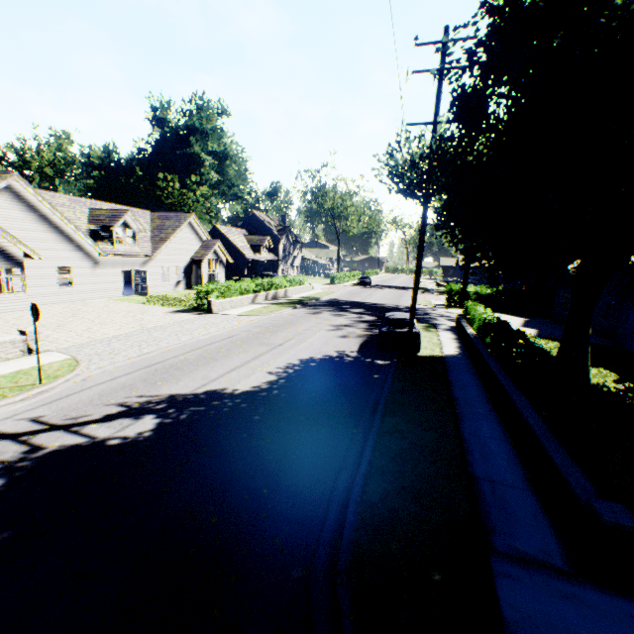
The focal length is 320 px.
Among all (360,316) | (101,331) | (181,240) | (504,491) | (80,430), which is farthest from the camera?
(181,240)

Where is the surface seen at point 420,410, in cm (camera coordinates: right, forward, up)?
(291, 891, -263)

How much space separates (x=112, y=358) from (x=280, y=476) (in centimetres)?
900

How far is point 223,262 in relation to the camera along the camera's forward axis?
1447 inches

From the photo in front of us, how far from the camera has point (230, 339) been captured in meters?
15.3

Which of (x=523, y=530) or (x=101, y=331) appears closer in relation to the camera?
(x=523, y=530)

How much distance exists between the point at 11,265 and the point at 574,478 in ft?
83.6

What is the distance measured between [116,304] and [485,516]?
24.6 m

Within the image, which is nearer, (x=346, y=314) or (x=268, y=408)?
(x=268, y=408)

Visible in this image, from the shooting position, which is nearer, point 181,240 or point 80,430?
point 80,430

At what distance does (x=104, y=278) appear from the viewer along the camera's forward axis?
24.4 meters

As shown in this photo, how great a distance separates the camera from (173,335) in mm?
15148

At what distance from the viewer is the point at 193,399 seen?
886cm

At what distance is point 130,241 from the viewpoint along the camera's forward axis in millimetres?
27156

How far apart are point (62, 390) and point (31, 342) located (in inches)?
160

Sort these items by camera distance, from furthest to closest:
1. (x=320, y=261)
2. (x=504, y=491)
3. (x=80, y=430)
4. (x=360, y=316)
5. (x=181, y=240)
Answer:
(x=320, y=261), (x=181, y=240), (x=360, y=316), (x=80, y=430), (x=504, y=491)

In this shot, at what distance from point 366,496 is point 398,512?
58 centimetres

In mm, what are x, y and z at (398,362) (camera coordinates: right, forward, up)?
(3398, 13180, -1874)

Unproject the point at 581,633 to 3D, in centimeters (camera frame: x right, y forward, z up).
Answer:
(303, 362, -362)

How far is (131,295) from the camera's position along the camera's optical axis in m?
26.9

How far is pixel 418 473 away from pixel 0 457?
8.04 metres

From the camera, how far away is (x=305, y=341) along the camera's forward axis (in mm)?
15883

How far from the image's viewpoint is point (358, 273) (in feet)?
218
